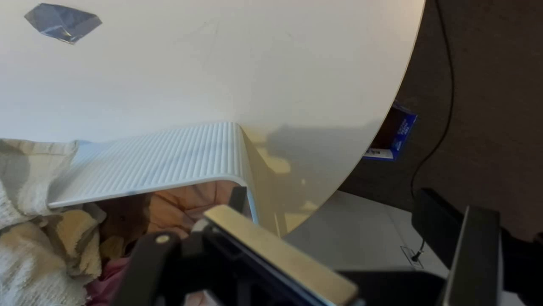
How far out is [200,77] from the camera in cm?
38.7

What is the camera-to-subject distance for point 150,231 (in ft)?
1.325

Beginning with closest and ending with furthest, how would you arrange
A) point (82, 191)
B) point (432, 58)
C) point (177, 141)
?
point (82, 191), point (177, 141), point (432, 58)

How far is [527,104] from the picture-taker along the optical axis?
4.819ft

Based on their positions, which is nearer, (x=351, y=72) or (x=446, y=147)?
(x=351, y=72)

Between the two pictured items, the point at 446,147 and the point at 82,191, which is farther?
the point at 446,147

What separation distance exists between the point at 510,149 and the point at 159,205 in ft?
5.848

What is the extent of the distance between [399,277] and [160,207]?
0.374 metres

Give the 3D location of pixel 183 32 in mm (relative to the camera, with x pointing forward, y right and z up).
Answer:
(359, -103, 141)

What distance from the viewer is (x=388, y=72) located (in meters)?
0.399

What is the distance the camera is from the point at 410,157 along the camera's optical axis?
1553 millimetres

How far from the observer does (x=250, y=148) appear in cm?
43.8

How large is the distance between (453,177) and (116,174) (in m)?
1.726

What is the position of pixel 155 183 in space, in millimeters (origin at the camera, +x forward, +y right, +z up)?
(296, -111, -27)

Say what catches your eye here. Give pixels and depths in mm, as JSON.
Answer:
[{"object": "beige fuzzy material", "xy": [38, 263], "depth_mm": 301}, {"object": "pink-red cloth", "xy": [107, 279], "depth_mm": 358}, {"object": "grey shiny scrap", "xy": [62, 23], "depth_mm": 347}]

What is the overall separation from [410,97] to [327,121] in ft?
3.748

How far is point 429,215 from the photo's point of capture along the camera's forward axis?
14.6cm

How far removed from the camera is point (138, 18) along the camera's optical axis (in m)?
0.347
